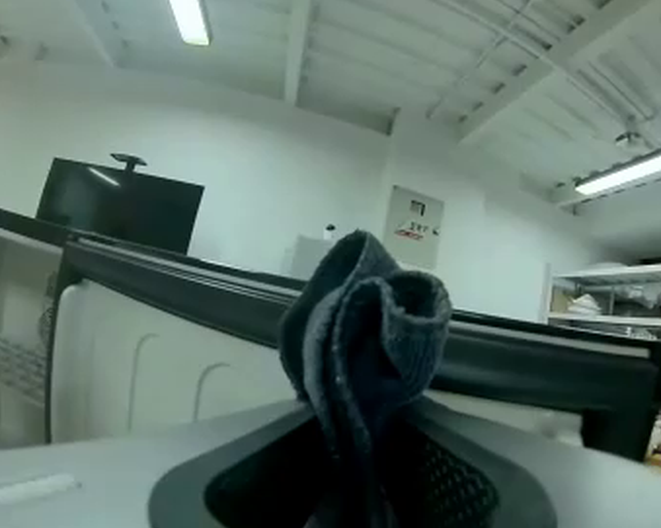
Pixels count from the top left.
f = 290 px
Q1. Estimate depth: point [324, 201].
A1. Point [324, 201] sits about 238.8 cm away.

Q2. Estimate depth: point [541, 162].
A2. Point [541, 162] sits about 237.3 cm away.

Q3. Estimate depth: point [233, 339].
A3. Point [233, 339] sits about 14.4 cm away.

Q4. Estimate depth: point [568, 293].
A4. Point [568, 293] sits about 257.3 cm away.

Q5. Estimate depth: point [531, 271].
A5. Point [531, 271] sits about 254.8 cm away.

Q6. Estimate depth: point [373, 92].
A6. Point [373, 92] sits about 225.0 cm away.

